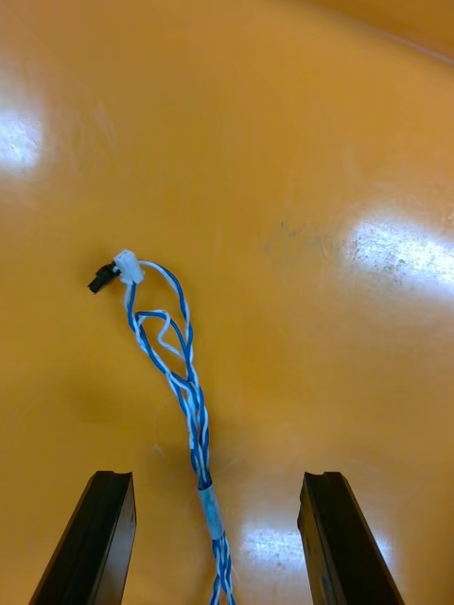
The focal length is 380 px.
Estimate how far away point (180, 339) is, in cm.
11.6
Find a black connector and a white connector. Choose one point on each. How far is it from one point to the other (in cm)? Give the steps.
Black connector: at (104, 276), depth ≈ 10.4 cm
White connector: at (130, 269), depth ≈ 10.0 cm
Difference across the image ≈ 0.8 cm
Depth difference = 10.4 - 10.0 = 0.4 cm
Straight-line distance = √(difference across the image² + depth difference²) = √(0.8² + 0.4²) = 0.9 cm
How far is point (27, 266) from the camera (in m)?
0.108
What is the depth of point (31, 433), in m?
0.117
